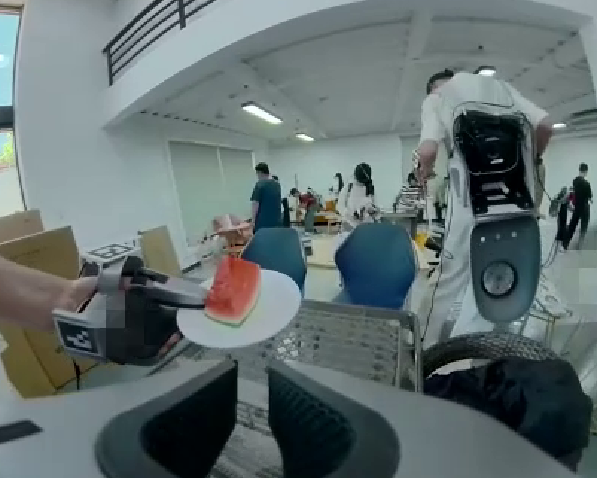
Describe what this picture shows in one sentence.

In a busy white-walled room, a hand-held gripper on the left holds a slice of watermelon at a round white plate, with blue chairs and several people behind it.

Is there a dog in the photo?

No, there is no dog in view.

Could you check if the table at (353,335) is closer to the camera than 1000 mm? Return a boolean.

true

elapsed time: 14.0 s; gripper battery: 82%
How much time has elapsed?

The elapsed time is 14.0 s.

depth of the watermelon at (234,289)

237 mm

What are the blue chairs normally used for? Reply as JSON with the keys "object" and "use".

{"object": "blue chairs", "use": "sitting on"}

